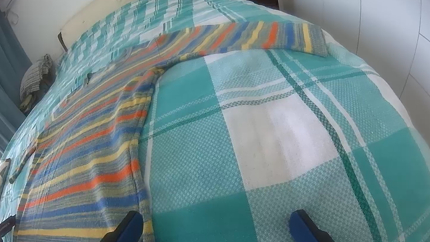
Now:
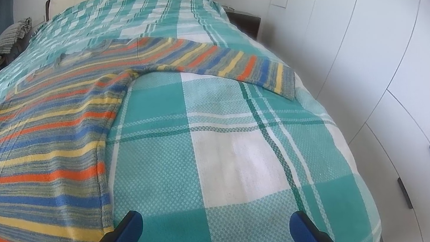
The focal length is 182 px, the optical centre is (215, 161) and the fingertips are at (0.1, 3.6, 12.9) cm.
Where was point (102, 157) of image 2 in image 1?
[135, 154]
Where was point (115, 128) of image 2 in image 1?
[148, 125]
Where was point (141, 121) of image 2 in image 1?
[170, 112]
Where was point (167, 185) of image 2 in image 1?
[203, 170]
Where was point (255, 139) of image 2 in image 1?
[293, 104]
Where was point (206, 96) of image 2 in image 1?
[232, 71]
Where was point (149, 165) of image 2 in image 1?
[183, 153]
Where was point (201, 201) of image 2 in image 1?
[241, 183]
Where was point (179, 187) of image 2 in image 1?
[216, 170]
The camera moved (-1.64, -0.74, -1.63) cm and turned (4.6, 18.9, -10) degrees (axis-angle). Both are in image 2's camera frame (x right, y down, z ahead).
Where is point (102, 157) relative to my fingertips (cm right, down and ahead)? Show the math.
Match in image 1: (135, 154)
Lens distortion: too large to triangulate
Depth by eye ≈ 13.9 cm
Right of the camera ≈ -10.0 cm
Down from the camera ≈ -0.3 cm
From the fingertips = (right, down, depth) − fingertips = (-10.0, -0.3, 13.9) − (0.1, 3.6, 12.9) = (-10.1, -3.9, 1.0) cm
Between the fingers? no
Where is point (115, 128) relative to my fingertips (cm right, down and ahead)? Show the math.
Match in image 1: (148, 125)
Lens distortion: too large to triangulate
Depth by eye ≈ 17.2 cm
Right of the camera ≈ -10.7 cm
Down from the camera ≈ -3.5 cm
From the fingertips = (right, down, depth) − fingertips = (-10.7, -3.5, 17.2) − (0.1, 3.6, 12.9) = (-10.8, -7.1, 4.3) cm
Between the fingers? no
